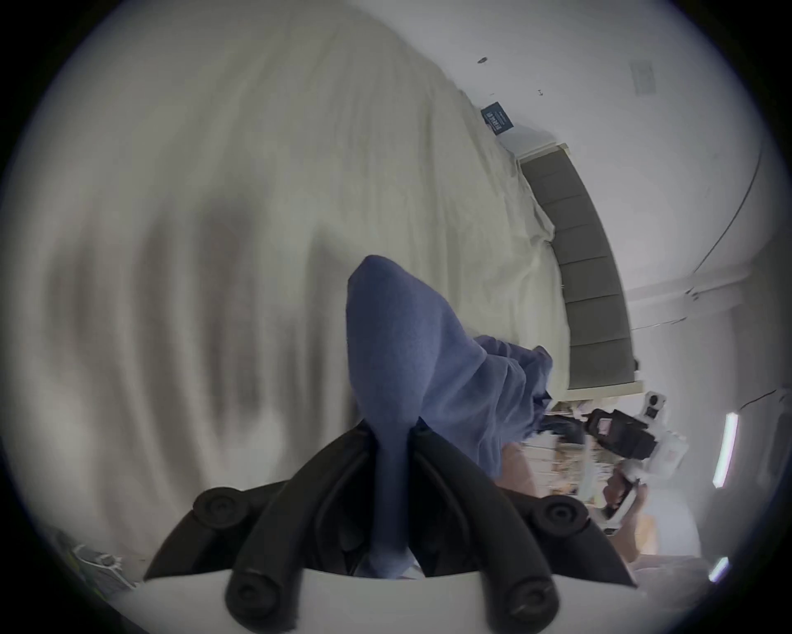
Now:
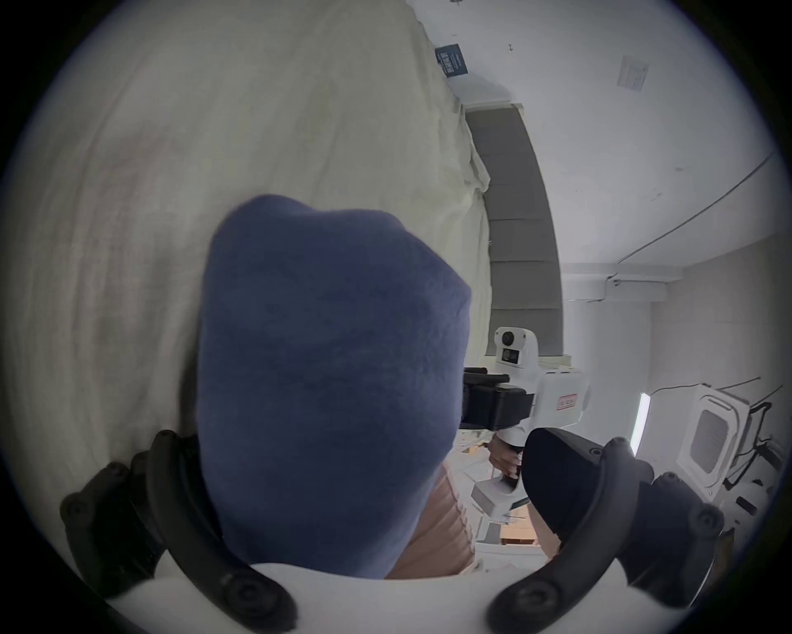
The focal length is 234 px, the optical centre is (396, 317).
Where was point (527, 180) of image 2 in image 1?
[586, 221]
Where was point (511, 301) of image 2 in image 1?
[587, 337]
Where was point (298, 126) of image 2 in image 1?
[446, 264]
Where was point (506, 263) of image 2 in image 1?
[579, 303]
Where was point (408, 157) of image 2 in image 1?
[490, 250]
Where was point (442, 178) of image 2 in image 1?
[514, 250]
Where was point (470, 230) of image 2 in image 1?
[543, 281]
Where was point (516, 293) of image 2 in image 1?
[590, 328]
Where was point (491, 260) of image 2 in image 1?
[565, 302]
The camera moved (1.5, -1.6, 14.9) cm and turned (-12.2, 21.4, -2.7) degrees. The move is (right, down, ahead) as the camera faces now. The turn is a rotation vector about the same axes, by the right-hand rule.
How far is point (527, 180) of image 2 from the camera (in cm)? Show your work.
Match in image 1: (586, 221)
Lens distortion: too large to triangulate
Depth ≈ 69.9 cm
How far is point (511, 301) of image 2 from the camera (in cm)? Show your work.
Match in image 1: (587, 337)
Lens distortion: too large to triangulate
Depth ≈ 72.8 cm
